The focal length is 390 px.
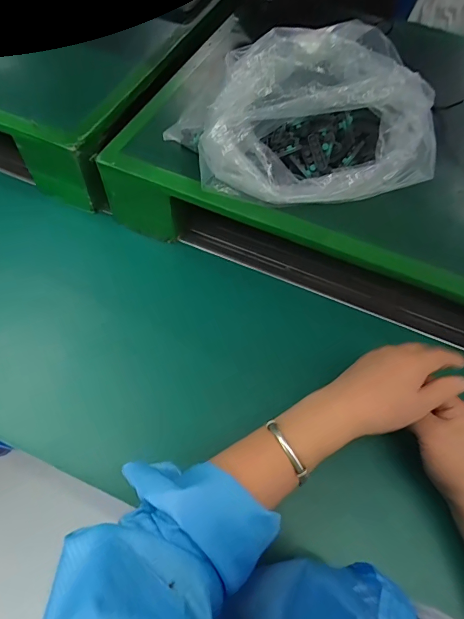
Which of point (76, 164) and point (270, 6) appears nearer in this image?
point (76, 164)

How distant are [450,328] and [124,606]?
17.11 inches

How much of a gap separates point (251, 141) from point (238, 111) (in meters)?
0.055

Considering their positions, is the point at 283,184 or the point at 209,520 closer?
the point at 209,520

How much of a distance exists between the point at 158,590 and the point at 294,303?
0.341m

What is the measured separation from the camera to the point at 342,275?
496mm

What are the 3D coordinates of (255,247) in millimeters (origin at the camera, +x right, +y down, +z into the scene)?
(31, -83, 531)

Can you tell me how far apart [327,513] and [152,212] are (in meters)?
0.391

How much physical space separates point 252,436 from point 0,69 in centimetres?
95.0

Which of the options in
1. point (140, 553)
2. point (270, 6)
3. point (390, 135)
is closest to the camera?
point (140, 553)

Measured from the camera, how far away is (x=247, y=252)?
0.525 m

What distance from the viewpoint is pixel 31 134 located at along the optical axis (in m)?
0.452

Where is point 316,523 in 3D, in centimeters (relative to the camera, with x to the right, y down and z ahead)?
(8.9, 22.6, 41.3)

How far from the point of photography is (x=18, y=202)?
542mm

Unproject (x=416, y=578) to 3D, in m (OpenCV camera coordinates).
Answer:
(0.171, 0.249, 0.364)

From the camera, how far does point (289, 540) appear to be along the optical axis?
0.418m

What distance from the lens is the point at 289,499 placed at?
16.80 inches

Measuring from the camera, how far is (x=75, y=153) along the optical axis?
44.7 centimetres

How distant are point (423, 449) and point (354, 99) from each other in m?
0.320

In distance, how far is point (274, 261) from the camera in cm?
51.4

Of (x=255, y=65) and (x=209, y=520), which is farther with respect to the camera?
(x=255, y=65)

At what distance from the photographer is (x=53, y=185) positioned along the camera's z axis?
525 mm

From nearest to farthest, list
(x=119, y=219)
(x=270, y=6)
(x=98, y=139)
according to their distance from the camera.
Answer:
(x=98, y=139), (x=119, y=219), (x=270, y=6)
